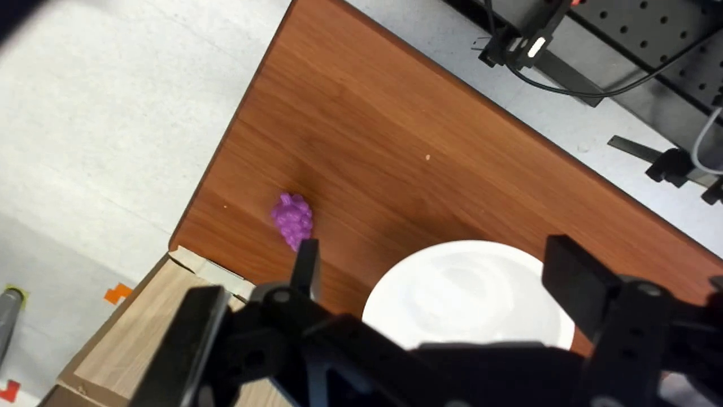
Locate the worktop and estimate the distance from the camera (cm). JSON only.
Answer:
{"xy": [396, 135], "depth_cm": 42.1}

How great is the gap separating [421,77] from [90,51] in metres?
1.120

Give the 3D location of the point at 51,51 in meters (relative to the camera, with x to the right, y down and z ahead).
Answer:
(-0.853, -0.422, 1.137)

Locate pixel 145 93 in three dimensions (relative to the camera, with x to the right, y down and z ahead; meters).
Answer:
(-0.609, -0.314, 1.164)

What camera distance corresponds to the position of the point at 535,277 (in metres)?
0.405

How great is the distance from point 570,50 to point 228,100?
0.961 m

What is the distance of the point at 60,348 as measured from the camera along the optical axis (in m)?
1.568

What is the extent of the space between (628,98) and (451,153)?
0.592 ft

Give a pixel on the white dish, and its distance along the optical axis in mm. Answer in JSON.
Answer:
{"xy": [465, 291], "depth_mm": 478}

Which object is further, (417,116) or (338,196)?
(338,196)

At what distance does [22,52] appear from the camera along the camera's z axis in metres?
1.144

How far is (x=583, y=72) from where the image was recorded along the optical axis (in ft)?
1.332

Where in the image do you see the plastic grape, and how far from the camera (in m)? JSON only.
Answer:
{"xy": [293, 220], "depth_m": 0.421}

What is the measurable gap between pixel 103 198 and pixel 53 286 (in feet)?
1.427

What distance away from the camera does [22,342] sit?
156.3 centimetres

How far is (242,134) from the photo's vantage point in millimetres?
431

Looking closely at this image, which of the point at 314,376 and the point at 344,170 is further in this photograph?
the point at 344,170

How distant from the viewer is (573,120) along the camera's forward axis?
114.1 centimetres

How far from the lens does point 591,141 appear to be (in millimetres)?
1161
